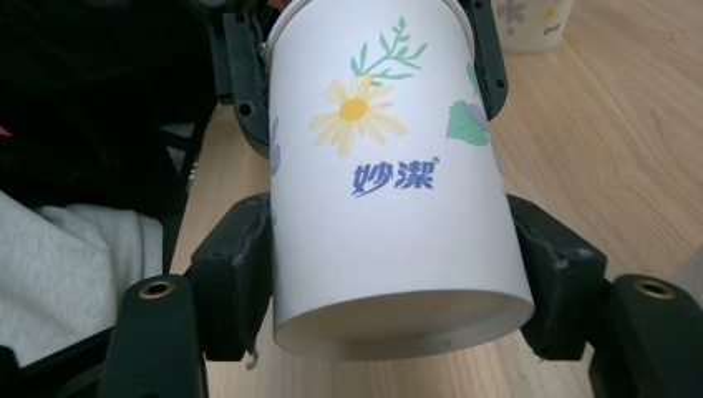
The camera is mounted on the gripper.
### Which one is less deep in the scene, the cup at (390, 206) or the surface at (53, 297)?
It's the cup at (390, 206).

### Distance of the surface at (219, 291) from the lens (centimeters)? A rough figure will do.
Maybe 7cm.

### I want the one farther from the camera, the surface at (221, 193) or the surface at (365, 324).
the surface at (221, 193)

### need distance the surface at (213, 322) to the cup at (390, 206)
(in centimeters) A rough figure will do.
Around 4cm, point to point.

### Distance of the surface at (475, 135) from the lens (centimeters)? A rough figure will do.
Its depth is about 8cm.

### How far off is the surface at (213, 322) from whoever took this picture (centimeters)? A rough figure will do.
Looks like 7cm.

